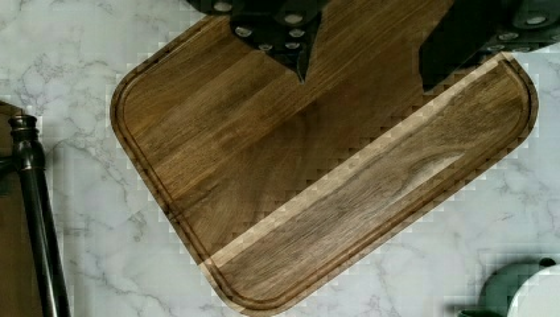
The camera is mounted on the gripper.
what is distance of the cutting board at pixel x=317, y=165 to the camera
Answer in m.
0.433 m
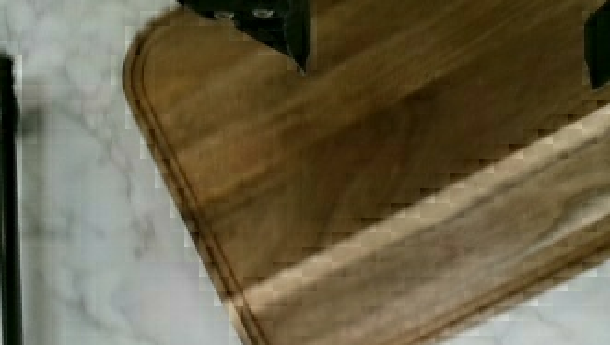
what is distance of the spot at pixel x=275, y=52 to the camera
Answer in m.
0.429 m
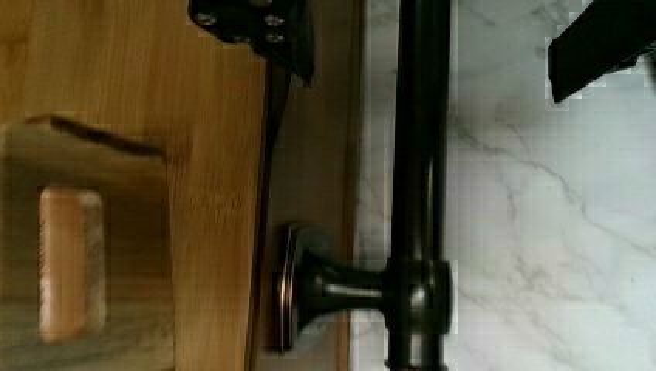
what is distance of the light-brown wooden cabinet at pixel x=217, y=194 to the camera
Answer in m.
0.165 m
